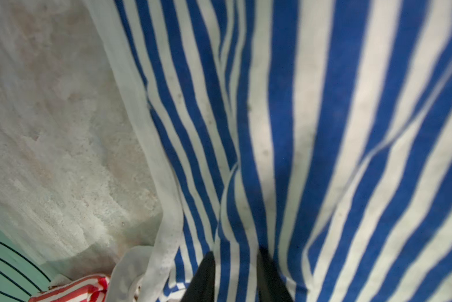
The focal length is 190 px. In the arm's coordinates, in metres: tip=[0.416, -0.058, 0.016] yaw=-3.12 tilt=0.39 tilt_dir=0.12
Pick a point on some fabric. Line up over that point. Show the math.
Fabric: pixel (77, 299)
Where the gripper would land: (234, 261)
Error right in the image ≈ -0.131 m
Error up in the image ≈ -0.090 m
Image right, in the arm's axes = (cos(yaw), sin(yaw)) = (cos(-3.12), sin(-3.12)) = (-1.000, -0.022)
Image up, in the arm's axes = (-sin(yaw), cos(yaw)) = (0.022, -1.000)
Move = error right × image right + error up × image up = -0.131 × (-1.000, -0.022) + (-0.090) × (0.022, -1.000) = (0.129, 0.093) m
New position = tip + move = (0.416, -0.058) + (0.129, 0.093) = (0.545, 0.035) m
Length of the move = √(0.129² + 0.093²) = 0.159 m
Lined up before moving (within 0.02 m)? 0.159 ≥ 0.02, so no
